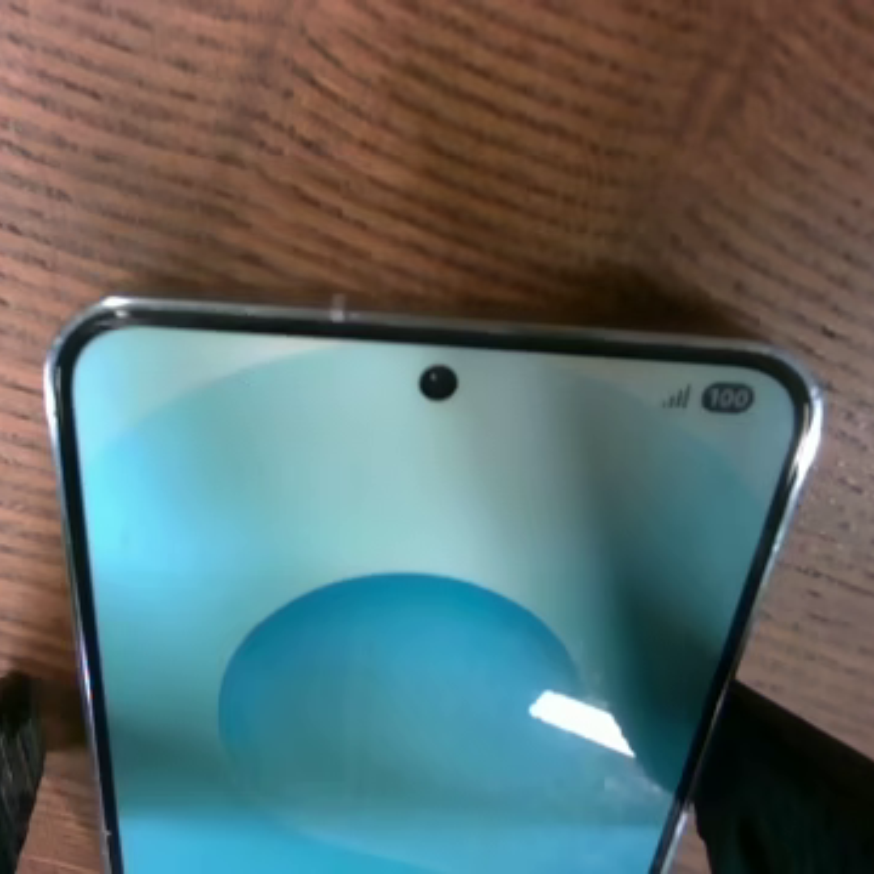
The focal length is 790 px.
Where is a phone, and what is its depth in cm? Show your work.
Pixel: (428, 523)
Opposite edges: (71, 586), (761, 586)
Size in the image = 761 - 71 = 690 px
True size ≈ 6.7 cm
Depth = focal length * true size / size in the image = 790 * 6.7 / 690 = 7.7 cm
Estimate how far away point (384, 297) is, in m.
0.075
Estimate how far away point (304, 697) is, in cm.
8.0
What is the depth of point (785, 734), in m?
0.077
